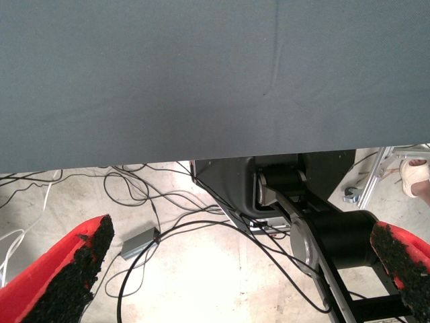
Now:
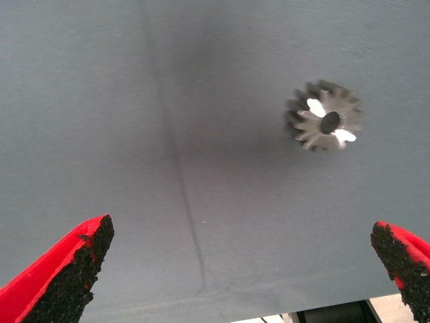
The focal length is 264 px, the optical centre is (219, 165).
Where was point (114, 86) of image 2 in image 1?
out of view
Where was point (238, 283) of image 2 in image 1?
[303, 87]
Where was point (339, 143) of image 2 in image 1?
out of view
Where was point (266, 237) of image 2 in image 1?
[344, 21]
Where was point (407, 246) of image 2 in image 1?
on the gripper
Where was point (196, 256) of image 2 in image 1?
[273, 33]
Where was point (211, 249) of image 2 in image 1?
[289, 26]
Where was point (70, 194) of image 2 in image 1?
out of view
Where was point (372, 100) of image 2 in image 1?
out of view
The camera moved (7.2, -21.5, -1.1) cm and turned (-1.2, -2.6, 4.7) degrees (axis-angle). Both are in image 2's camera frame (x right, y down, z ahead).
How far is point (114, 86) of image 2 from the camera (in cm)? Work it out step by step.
In image 1: out of view, so can't triangulate
Depth ≈ 16.3 cm
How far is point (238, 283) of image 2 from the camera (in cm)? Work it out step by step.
In image 1: (303, 87)
Lens distortion: small
Corrected for the turn = (303, 87) rotated by (1.2, 2.6, -4.7) degrees = (310, 72)
Disparity in y = 72 − 283 = -211 px
Pixels from centre = 72 − 165 = -93 px
Depth = (focal length × move down − pixels from centre × move ahead) / disparity = (264 × (-21.5) − (-93) × (-1.1)) / (-211) = (-5676 − 102.3) / (-211) = -5778.3 / (-211) = 27.4 cm
